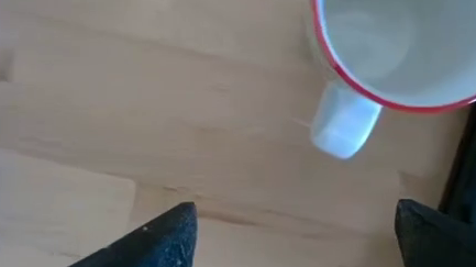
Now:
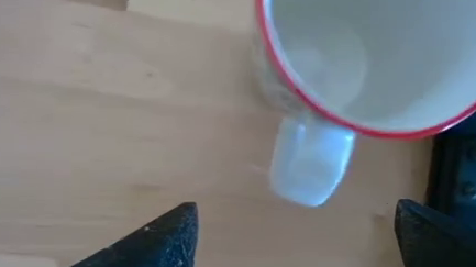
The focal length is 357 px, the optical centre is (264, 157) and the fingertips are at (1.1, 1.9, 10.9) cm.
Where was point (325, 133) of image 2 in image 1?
[357, 103]
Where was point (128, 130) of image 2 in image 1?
[196, 81]
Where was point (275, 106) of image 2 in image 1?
[322, 72]
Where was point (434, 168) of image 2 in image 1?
[467, 133]
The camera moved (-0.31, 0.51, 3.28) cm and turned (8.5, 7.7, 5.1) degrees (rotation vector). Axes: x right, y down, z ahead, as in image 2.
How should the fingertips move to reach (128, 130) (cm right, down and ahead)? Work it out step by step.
In image 1: (196, 81)
Lens distortion: small
With the camera's turn undone = (196, 81) rotated by (-8.5, -7.7, -5.1) degrees = (142, 142)
Parallax in x = 142 - 128 = 14 px
Pixels from centre = 142 - 264 = -122 px
Depth = (focal length * move right - pixels from centre * move ahead) / parallax = (357 * (-0.31) - (-122) * 3.28) / 14 = (-110.67 - (-400.16)) / 14 = 289.49 / 14 = 20.7 cm
Right of the camera = (x - centre x) * depth / focal length = (128 - 264) * 20.7 / 357 = -7.9 cm
Down from the camera = (y - centre y) * depth / focal length = (130 - 157) * 20.7 / 357 = -1.6 cm
Offset = (right, down, depth) - fingertips = (-7.9, -1.6, 20.7) - (1.1, 1.9, 10.9) = (-9.0, -3.5, 9.8) cm
Would the fingertips close on that exact spot? no
